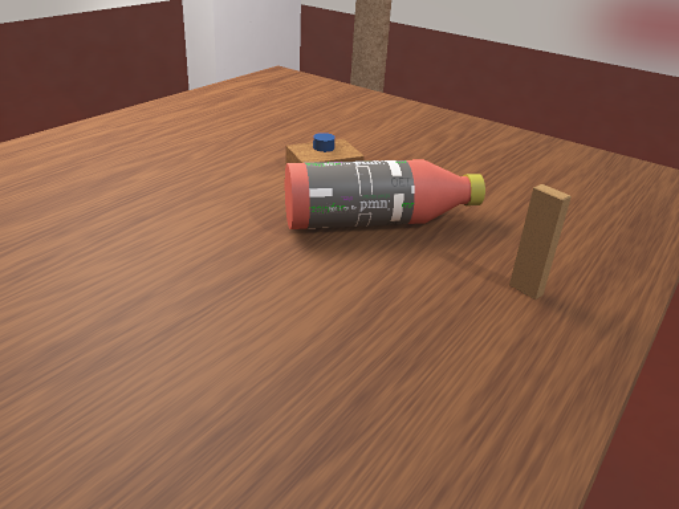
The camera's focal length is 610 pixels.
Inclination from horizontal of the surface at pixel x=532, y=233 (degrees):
90 degrees
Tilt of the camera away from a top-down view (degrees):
58 degrees
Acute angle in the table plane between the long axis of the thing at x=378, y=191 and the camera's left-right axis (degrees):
11 degrees
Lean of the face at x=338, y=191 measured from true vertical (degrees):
32 degrees
